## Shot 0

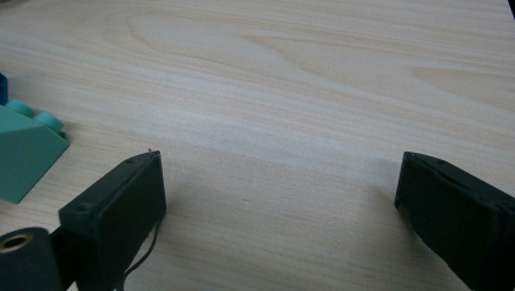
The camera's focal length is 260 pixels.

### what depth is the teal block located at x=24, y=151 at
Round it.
Maybe 10 cm.

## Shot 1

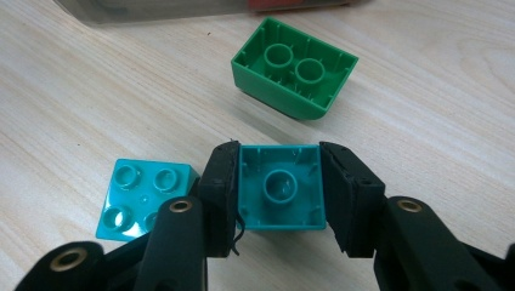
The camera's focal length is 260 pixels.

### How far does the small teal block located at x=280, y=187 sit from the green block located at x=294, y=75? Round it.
I get 5 cm.

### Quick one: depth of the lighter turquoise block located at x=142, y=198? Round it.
10 cm, roughly.

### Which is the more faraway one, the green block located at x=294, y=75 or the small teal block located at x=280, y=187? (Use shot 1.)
The green block, by depth.

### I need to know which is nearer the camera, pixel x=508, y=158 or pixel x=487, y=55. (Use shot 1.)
Pixel x=508, y=158 is nearer.

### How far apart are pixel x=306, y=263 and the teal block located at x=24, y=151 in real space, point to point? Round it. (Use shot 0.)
approx 11 cm

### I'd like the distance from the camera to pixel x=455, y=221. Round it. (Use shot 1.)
Close to 11 cm.

